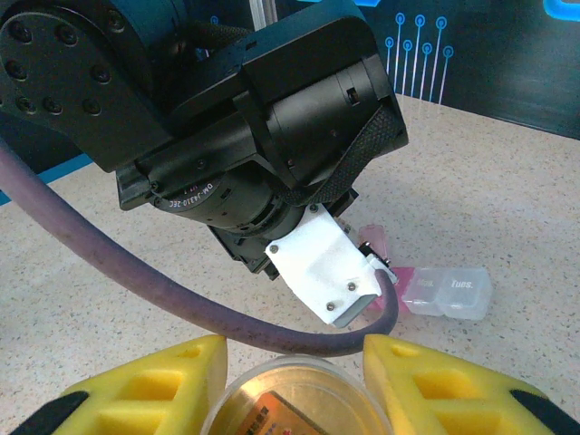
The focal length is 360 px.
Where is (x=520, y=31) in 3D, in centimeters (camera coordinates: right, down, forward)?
(30.4, -25.2, 46.5)

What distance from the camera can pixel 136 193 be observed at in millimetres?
165

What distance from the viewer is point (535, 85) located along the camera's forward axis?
48.4 centimetres

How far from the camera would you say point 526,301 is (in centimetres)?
31.6

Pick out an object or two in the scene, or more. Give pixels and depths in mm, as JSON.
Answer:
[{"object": "amber vial", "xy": [290, 399], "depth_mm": 61}]

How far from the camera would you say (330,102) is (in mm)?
143

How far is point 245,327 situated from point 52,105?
110mm

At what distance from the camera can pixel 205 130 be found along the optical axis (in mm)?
156

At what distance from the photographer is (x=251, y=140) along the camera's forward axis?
152 mm

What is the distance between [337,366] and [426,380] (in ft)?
0.057

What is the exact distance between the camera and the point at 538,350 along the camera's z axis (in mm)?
283

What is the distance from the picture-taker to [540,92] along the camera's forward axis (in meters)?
0.483

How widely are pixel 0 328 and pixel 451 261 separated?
479mm

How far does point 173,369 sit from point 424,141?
526 mm

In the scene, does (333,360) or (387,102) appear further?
(387,102)

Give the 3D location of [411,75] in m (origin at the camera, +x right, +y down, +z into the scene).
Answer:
(0.210, -0.254, 0.615)

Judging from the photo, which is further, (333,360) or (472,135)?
(472,135)

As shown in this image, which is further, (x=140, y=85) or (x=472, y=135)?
(x=472, y=135)
